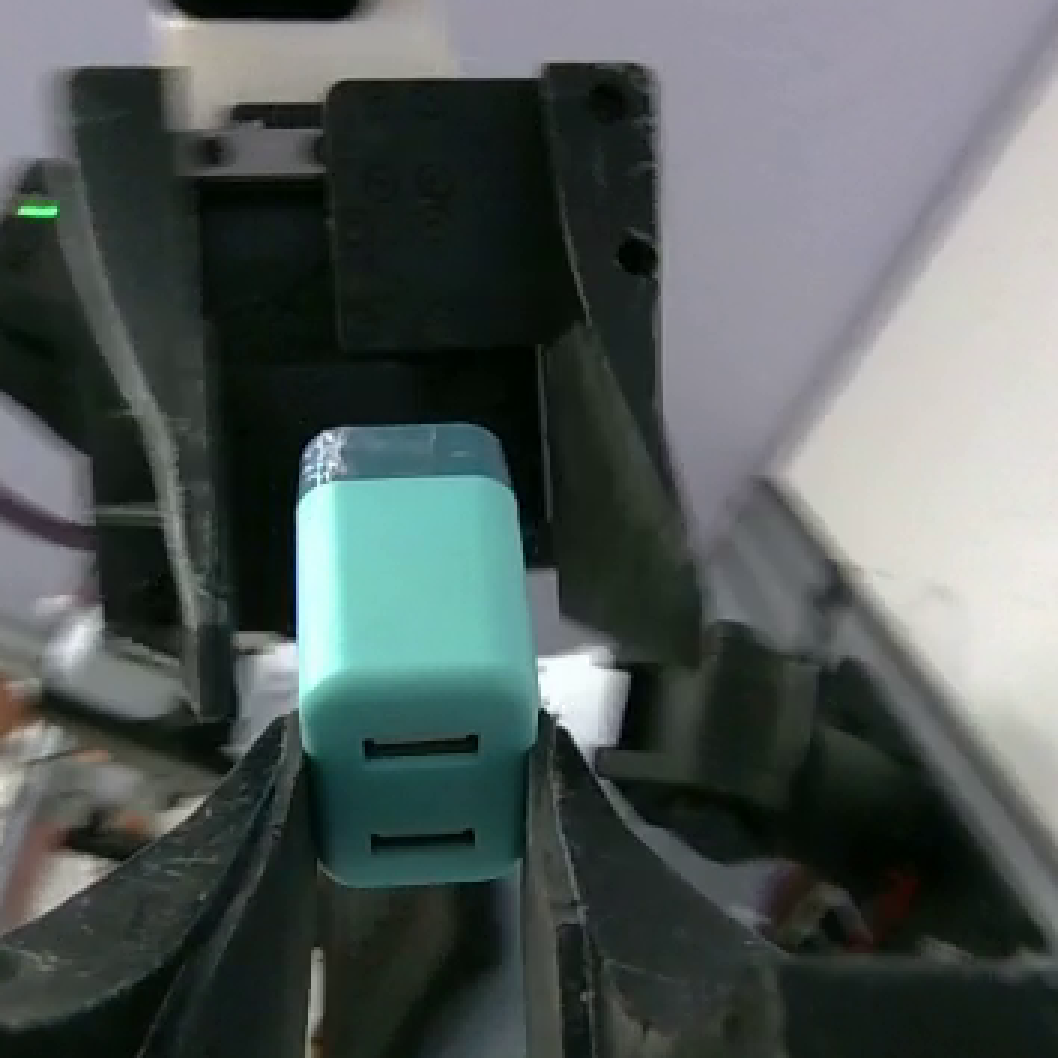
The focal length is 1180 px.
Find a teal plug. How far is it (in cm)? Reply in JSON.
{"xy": [419, 697], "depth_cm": 12.2}
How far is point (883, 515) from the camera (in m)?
0.65
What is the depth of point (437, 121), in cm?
21.6
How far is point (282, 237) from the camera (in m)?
0.22
